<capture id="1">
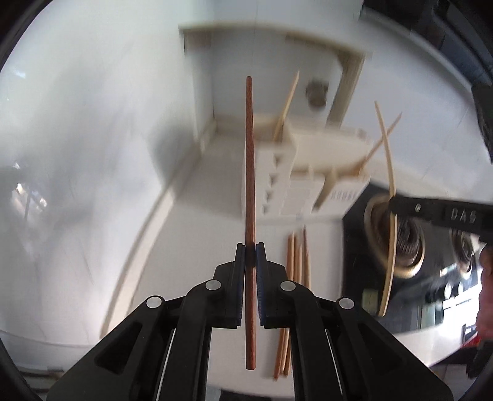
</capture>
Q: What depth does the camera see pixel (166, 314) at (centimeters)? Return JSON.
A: {"estimate_cm": 6.2}
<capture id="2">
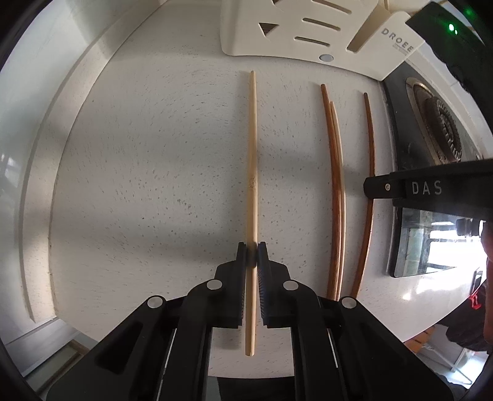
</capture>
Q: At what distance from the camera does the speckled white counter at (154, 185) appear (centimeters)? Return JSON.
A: {"estimate_cm": 12.8}
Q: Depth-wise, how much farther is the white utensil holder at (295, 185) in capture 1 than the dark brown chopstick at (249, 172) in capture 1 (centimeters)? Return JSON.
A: {"estimate_cm": 14.5}
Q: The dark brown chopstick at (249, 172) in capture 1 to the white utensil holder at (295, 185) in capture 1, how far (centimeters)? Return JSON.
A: {"estimate_cm": 16.0}
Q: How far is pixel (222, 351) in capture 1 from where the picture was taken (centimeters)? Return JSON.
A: {"estimate_cm": 20.6}
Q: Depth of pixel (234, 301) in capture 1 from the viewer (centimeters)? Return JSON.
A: {"estimate_cm": 7.1}
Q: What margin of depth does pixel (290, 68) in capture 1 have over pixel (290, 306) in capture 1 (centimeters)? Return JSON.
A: {"estimate_cm": 25.9}
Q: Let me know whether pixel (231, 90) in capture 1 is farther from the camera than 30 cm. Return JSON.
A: {"estimate": true}
